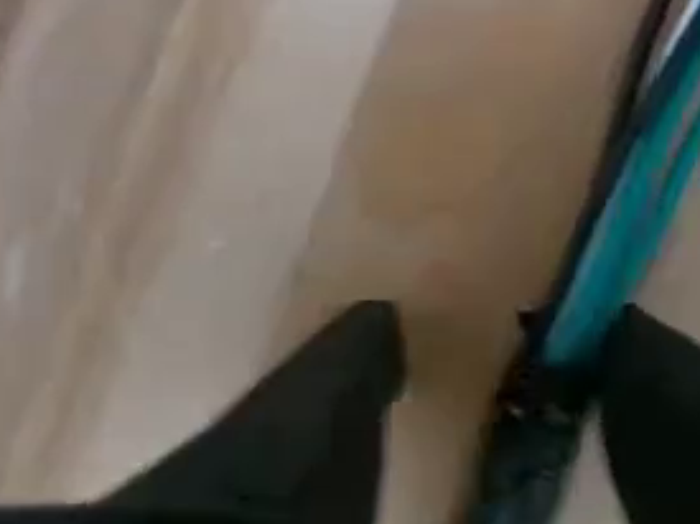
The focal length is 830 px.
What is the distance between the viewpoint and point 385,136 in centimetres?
8.8

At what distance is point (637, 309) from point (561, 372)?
0.011 meters

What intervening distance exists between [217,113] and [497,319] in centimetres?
3.8

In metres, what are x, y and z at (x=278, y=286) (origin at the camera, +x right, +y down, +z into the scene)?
(-0.008, 0.003, 0.093)

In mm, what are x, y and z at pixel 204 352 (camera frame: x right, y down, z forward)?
(-16, 10, 96)

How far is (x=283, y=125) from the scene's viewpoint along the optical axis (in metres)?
0.089

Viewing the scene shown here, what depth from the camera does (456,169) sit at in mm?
87

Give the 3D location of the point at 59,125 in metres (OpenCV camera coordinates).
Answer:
(-0.032, -0.015, 0.092)

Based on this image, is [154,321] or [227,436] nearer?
[227,436]

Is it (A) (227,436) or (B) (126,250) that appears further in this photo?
(B) (126,250)

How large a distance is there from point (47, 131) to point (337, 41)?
0.110 feet

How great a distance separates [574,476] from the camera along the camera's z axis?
3.70 inches

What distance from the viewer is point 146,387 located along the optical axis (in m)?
0.098

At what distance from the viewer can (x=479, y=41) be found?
0.275 ft

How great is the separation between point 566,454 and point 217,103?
55 millimetres

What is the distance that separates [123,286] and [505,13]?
0.052 meters

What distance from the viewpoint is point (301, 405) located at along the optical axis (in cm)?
7.5

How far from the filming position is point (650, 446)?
83 millimetres

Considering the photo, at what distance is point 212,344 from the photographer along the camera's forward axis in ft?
0.313
